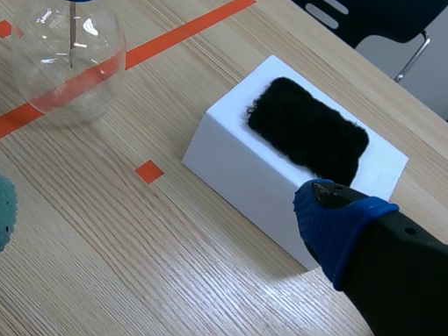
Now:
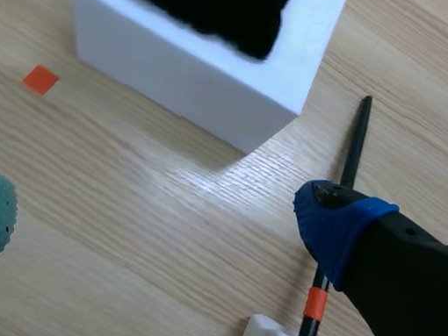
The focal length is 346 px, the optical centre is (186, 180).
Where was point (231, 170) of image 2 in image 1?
[292, 282]
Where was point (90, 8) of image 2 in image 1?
[212, 129]
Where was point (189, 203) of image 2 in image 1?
[253, 304]
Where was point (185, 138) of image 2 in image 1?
[257, 244]
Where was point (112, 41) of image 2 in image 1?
[220, 155]
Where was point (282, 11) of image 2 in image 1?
[359, 159]
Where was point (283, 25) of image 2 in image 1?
[358, 170]
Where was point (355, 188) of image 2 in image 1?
hidden
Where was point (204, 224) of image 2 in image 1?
[264, 327]
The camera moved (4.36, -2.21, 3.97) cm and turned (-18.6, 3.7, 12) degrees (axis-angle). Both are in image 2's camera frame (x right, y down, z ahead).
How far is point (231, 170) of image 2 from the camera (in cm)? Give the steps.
Same point in image 1: (292, 282)
Lens distortion: small
Without the rotation = (292, 282) rotated by (18.6, -3.7, -12) degrees = (272, 146)
Parallax in x = 272 - 231 = 41 px
Pixels from centre = 272 - 186 = 86 px
Depth = (focal length * move right - pixels from centre * move ahead) / parallax = (346 * 4.36 - 86 * 3.97) / 41 = (1508.56 - 341.42) / 41 = 1167.14 / 41 = 28.5 cm
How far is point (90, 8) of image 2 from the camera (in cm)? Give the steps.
Same point in image 1: (212, 129)
Lens distortion: small
Without the rotation = (212, 129) rotated by (18.6, -3.7, -12) degrees = (166, 2)
Parallax in x = 166 - 90 = 76 px
Pixels from centre = 166 - 186 = -20 px
Depth = (focal length * move right - pixels from centre * move ahead) / parallax = (346 * 4.36 - (-20) * 3.97) / 76 = (1508.56 - (-79.4)) / 76 = 1587.96 / 76 = 20.9 cm
